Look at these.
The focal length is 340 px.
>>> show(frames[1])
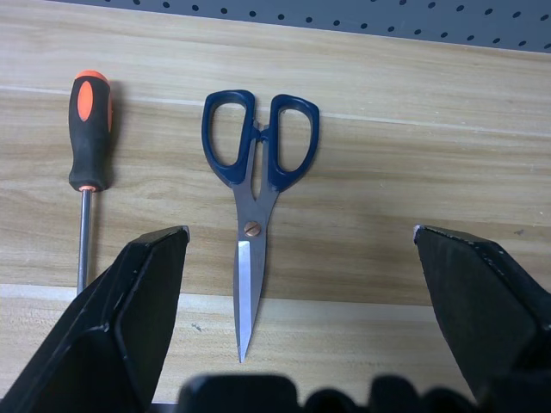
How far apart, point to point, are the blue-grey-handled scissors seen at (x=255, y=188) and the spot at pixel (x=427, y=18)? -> 0.208 metres
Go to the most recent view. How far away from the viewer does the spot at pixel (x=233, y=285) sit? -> 0.192 metres
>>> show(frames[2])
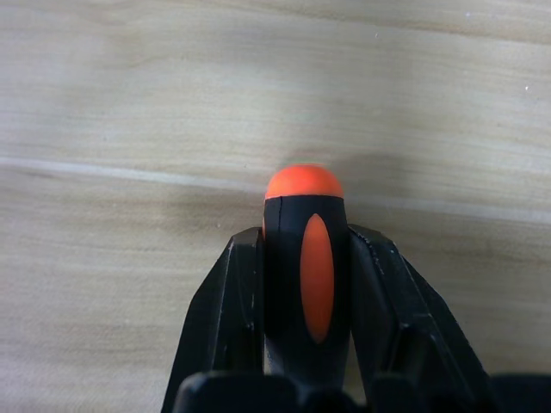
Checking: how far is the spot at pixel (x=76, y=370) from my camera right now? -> 0.103 metres
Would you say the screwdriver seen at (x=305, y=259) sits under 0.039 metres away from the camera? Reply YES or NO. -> NO
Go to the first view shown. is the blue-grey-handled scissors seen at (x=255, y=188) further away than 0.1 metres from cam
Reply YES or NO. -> YES
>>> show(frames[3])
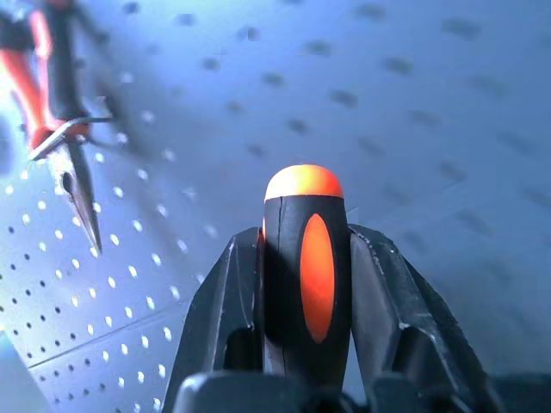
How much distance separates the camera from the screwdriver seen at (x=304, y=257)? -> 0.081 metres
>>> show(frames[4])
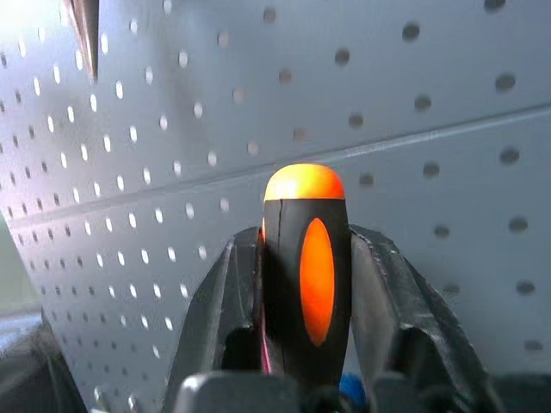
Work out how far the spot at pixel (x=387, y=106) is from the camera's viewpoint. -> 0.130 metres
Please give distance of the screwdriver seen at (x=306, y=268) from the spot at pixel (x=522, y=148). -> 0.090 metres
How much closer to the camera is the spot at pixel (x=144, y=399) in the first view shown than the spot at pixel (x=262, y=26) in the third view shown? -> 0.074 metres
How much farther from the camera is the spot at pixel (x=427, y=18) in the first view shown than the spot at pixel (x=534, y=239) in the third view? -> 0.147 metres
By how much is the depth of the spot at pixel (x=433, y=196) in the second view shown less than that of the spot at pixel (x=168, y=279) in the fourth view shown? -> 0.085 metres
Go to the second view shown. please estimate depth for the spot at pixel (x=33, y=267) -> 0.110 metres
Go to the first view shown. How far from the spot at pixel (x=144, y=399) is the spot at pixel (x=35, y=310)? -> 0.150 metres
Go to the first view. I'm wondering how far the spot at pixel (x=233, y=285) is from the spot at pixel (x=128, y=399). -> 0.125 metres
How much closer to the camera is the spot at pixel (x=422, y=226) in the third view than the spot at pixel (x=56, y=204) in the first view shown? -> 0.062 metres
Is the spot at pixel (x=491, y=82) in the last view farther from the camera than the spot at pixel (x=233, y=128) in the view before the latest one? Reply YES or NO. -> NO
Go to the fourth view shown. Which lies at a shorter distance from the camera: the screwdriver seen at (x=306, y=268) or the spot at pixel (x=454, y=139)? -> the screwdriver seen at (x=306, y=268)
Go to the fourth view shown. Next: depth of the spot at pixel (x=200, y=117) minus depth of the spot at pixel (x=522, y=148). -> 0.054 metres
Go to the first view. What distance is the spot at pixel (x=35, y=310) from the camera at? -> 0.179 metres
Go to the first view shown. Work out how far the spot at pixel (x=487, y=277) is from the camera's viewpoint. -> 0.071 metres
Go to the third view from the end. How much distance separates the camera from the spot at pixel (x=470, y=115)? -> 0.121 metres
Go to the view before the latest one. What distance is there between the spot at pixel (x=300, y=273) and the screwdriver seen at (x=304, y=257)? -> 0.004 metres
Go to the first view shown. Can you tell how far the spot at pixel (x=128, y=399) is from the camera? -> 0.066 metres
